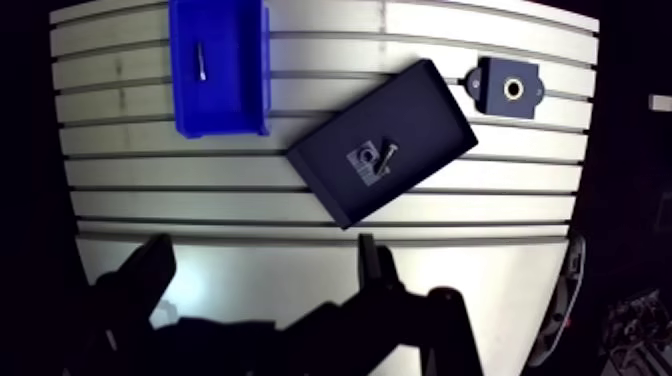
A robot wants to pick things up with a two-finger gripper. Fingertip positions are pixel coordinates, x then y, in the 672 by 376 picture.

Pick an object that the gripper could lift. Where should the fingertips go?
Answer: [[496, 119], [501, 52]]

